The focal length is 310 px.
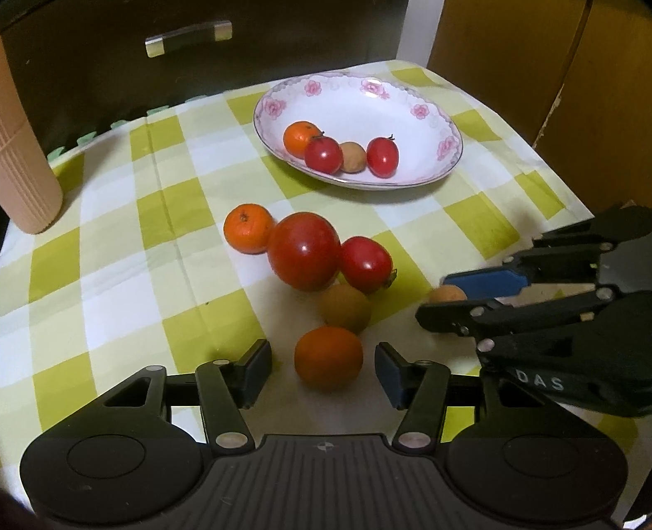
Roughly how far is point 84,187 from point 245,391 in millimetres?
254

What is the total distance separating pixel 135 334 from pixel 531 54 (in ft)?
2.876

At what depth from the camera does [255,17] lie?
24.9 centimetres

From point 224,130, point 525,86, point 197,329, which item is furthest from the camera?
point 525,86

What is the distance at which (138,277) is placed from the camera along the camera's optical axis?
0.583 ft

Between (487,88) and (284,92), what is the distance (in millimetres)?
689

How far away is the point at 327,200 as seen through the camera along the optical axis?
0.757ft

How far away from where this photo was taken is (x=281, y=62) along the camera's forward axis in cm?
31.1

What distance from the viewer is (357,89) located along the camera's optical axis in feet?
0.963

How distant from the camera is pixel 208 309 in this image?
0.568 feet

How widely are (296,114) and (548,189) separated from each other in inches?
10.97

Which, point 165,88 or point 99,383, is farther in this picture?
point 165,88

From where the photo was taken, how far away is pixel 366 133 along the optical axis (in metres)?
0.273

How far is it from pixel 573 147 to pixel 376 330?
2.264ft

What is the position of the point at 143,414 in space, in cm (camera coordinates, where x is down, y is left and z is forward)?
(3.7, 4.6, 6.2)

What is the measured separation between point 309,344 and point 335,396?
36mm

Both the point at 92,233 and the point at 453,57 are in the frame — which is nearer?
the point at 92,233

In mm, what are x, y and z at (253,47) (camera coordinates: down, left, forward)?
(-246, 81, 280)

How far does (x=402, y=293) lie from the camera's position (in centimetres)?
19.5

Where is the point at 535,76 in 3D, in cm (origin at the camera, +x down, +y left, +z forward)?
(-45.5, -49.4, 50.5)

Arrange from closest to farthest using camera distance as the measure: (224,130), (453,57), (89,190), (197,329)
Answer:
1. (197,329)
2. (89,190)
3. (224,130)
4. (453,57)

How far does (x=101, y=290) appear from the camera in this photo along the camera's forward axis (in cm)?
16.8

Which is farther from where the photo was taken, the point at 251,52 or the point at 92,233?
the point at 251,52
